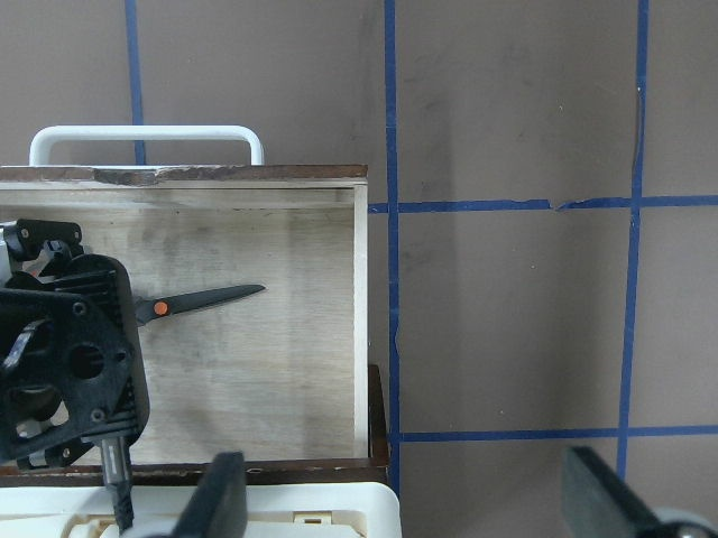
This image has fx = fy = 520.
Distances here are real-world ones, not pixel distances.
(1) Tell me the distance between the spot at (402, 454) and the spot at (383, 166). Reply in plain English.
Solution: Somewhere around 11.7 inches.
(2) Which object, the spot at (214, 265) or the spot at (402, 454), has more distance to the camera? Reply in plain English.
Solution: I'd go with the spot at (402, 454).
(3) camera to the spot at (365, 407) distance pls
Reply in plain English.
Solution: It's roughly 14.5 inches from the lens.
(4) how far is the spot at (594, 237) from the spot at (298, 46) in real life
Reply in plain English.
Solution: 13.3 inches
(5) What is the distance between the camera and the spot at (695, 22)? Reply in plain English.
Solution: Depth: 18.9 inches.
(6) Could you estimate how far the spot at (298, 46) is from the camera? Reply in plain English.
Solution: Around 19.1 inches.
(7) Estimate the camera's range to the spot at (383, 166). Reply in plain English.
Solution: 19.7 inches from the camera.
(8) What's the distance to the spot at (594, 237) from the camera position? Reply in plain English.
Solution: It's 20.0 inches away.
